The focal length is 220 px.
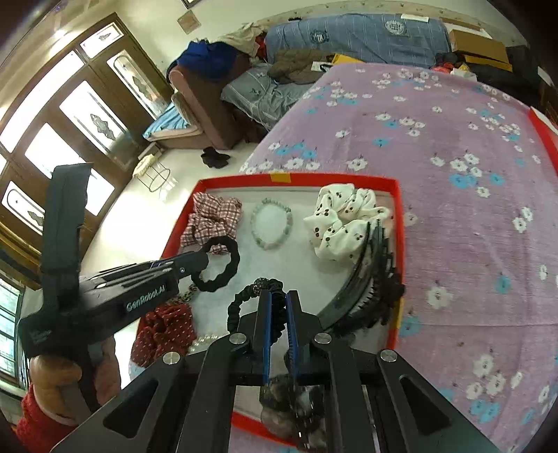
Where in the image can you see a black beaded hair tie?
(241, 300)

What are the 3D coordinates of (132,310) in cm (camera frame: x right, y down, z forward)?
(-7.8, 3.8, 9.3)

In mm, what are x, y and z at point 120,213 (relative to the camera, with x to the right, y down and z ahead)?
(-2044, -355, 2275)

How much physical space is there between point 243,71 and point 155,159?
4.257 feet

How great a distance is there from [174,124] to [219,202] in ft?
7.11

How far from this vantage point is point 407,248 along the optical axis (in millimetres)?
187

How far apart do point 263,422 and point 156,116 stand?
3797mm

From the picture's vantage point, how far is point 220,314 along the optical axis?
0.21 m

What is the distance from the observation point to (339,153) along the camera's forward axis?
27.8 centimetres

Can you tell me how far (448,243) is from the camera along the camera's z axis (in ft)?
0.56

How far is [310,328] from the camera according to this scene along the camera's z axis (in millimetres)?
85

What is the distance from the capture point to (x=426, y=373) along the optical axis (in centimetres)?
12.6

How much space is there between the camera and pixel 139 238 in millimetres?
1801

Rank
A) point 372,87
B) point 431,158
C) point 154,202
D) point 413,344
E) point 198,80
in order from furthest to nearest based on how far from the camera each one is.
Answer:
1. point 154,202
2. point 198,80
3. point 372,87
4. point 431,158
5. point 413,344

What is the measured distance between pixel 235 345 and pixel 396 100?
45.4cm

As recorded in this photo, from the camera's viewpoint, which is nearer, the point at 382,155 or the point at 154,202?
the point at 382,155

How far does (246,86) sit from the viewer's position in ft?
4.18

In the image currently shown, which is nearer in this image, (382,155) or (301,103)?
(382,155)
